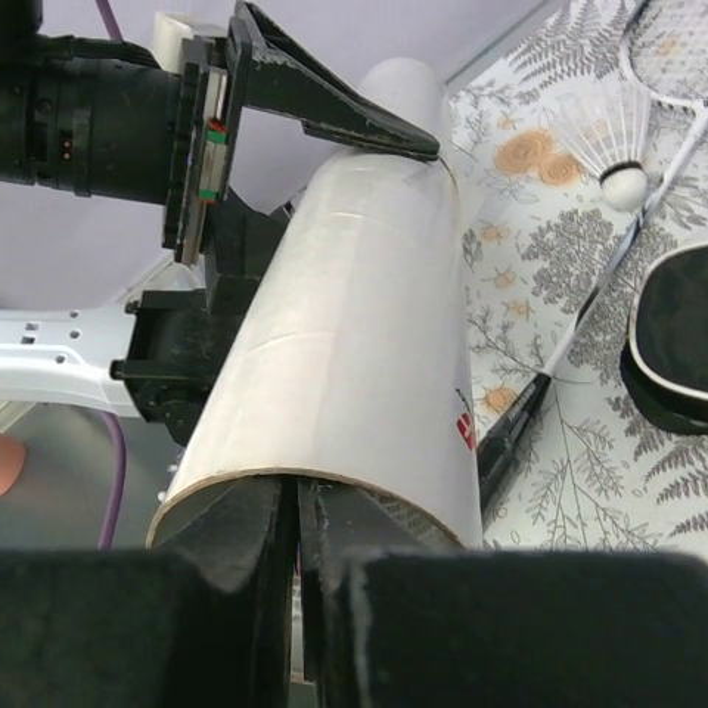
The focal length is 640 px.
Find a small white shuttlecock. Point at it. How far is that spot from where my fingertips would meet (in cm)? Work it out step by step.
Where the fingertips would meet: pixel (297, 440), depth: about 14.9 cm
Small white shuttlecock: pixel (601, 121), depth: about 46.6 cm
Ahead = object depth - fingertip depth = 46.6 - 14.9 = 31.7 cm
Right of the fingertips: about 22.2 cm
Down from the fingertips: about -19.5 cm
Total distance = sqrt(ahead^2 + right^2 + down^2) = sqrt(31.7^2 + 22.2^2 + (-19.5)^2) = 43.3 cm
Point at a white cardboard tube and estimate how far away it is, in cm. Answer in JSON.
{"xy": [339, 404], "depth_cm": 12.2}
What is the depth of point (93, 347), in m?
0.39
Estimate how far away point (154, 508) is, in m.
0.54
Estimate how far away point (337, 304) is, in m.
0.15
